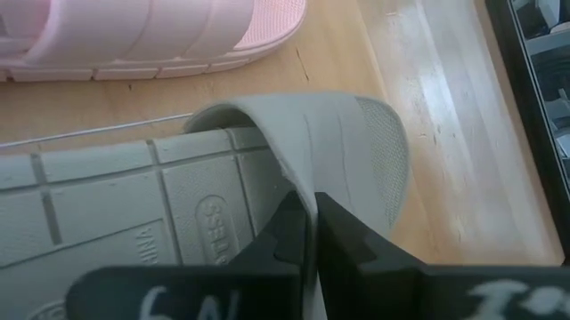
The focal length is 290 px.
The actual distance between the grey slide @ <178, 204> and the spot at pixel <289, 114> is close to 2.0 in.
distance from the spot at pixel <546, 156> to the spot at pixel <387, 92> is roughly 10.8 in
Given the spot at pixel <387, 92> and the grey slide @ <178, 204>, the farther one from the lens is the spot at pixel <387, 92>.
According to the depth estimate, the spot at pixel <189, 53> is 4.8 in from the camera.
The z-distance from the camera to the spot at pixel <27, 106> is 3.8 in.
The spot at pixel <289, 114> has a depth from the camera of 4.3 in.
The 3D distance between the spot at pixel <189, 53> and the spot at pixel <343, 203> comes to 3.6 in.
